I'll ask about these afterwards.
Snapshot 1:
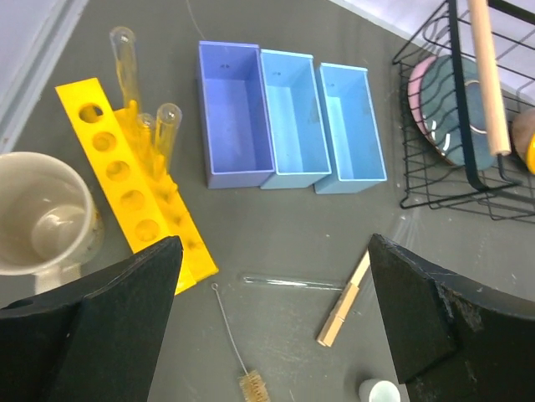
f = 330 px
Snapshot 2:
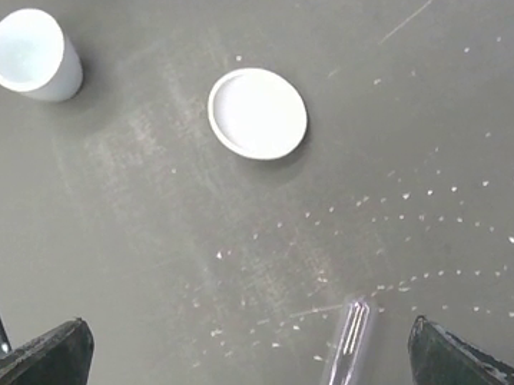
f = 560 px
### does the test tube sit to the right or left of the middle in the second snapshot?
right

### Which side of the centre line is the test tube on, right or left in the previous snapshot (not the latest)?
left

